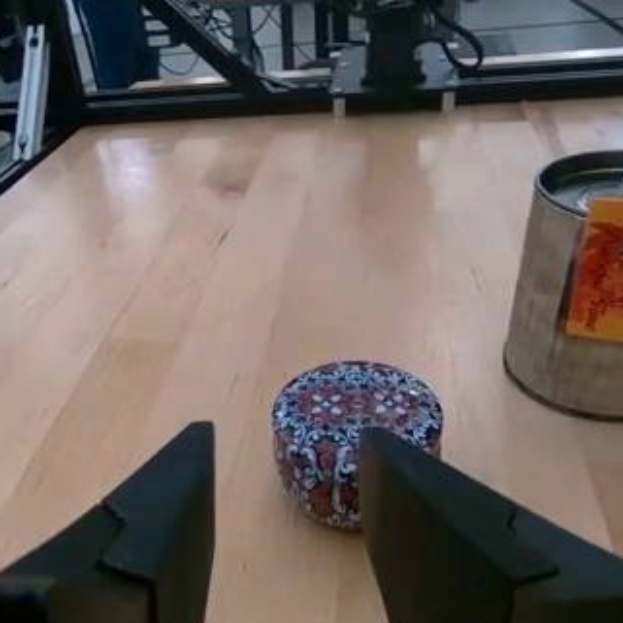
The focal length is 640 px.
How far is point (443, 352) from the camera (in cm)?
31.7
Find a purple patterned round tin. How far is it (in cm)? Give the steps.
Position in the image: (350, 396)
Endpoints: (286, 488), (412, 375)
Span in the image = sqrt((412 - 286)**2 + (488 - 375)**2) = 169 px
True span ~ 6.4 cm
Depth = focal length * true span / span in the image = 640 * 6.4 / 169 = 24.2 cm
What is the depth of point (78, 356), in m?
0.350
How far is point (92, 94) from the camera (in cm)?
73.3
